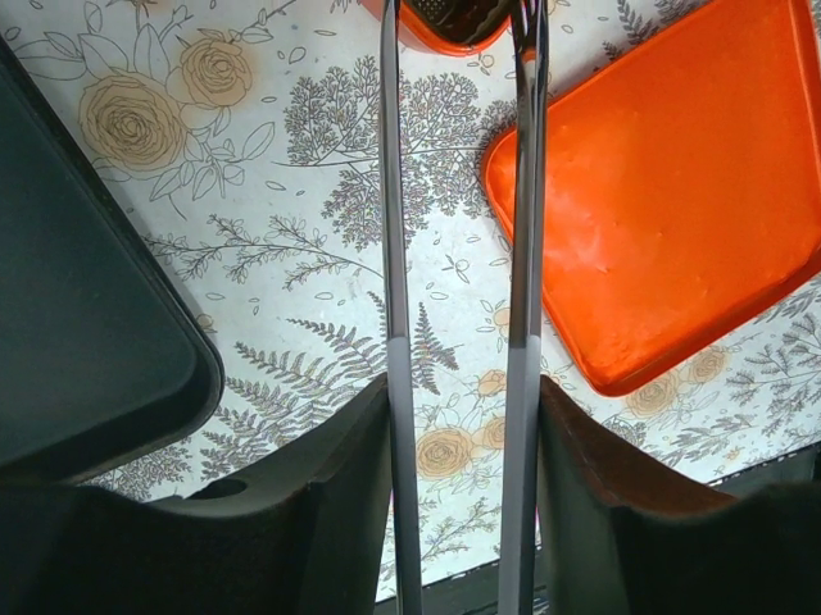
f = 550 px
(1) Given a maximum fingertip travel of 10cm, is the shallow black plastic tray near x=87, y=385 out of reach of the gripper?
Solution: Yes.
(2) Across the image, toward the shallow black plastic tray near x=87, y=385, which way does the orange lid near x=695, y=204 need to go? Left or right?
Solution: Left.
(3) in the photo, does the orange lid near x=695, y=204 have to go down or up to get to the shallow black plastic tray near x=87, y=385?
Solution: Down.
